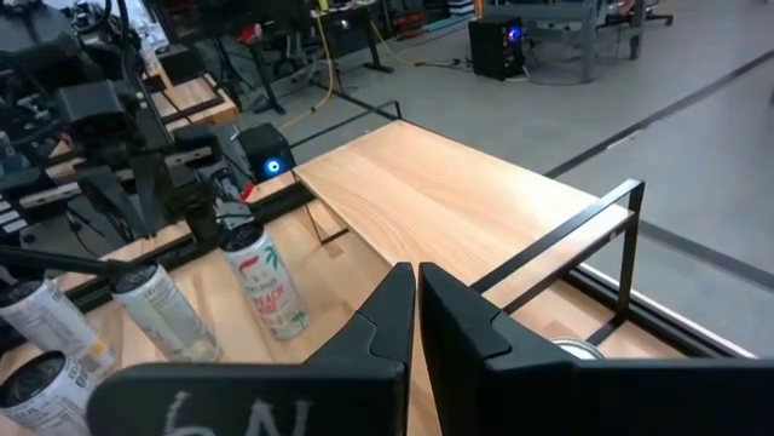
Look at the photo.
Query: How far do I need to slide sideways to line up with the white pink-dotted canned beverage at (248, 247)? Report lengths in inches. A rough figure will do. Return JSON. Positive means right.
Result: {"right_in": -6}
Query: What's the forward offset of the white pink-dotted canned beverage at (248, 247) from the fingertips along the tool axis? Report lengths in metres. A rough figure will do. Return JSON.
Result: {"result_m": 0.27}
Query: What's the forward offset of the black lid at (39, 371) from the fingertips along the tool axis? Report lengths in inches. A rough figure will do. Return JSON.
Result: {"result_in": 7}
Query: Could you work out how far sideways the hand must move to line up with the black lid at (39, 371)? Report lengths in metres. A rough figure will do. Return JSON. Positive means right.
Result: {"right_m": -0.31}
